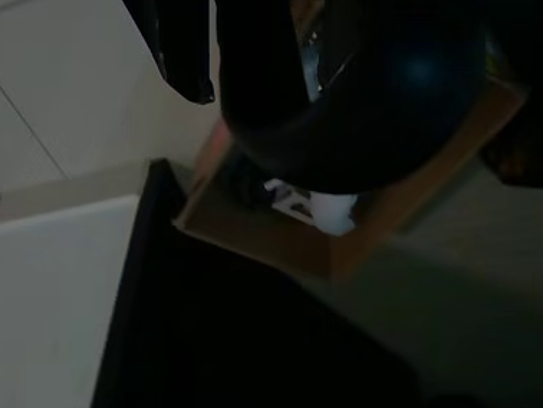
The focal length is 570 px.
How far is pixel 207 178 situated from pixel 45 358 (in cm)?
30.3

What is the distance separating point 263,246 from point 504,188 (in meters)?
0.390

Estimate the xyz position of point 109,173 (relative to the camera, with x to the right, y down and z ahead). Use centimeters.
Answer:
(-26.1, -5.0, 88.5)

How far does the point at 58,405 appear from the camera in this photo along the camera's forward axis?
0.634 m

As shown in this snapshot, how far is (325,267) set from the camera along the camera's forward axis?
85.1cm

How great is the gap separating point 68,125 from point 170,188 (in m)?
0.185

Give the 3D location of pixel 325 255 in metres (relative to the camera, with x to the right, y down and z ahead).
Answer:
(0.079, 0.075, 0.863)

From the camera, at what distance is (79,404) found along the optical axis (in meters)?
0.628

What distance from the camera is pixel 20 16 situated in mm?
700

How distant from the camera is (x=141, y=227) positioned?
787mm

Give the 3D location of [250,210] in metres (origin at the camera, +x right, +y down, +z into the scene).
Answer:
(-0.032, 0.009, 0.844)

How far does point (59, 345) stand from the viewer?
693 mm

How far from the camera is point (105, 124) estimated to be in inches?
32.63

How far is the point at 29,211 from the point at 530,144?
29.45 inches

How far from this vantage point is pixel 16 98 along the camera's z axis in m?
0.792

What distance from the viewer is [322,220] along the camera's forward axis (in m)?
0.778

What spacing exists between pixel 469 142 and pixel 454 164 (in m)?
0.031

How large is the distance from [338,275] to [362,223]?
8.4 centimetres
